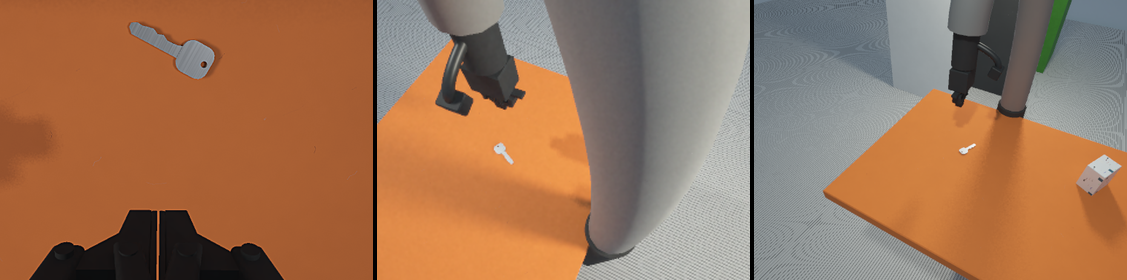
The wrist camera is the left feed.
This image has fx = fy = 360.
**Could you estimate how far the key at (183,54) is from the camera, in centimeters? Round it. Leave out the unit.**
21

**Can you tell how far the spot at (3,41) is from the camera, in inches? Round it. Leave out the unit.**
8

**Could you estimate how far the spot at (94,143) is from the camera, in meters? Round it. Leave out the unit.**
0.23

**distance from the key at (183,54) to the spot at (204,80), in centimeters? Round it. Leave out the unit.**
2

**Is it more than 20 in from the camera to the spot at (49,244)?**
no

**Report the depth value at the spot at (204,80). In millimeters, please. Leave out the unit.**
223

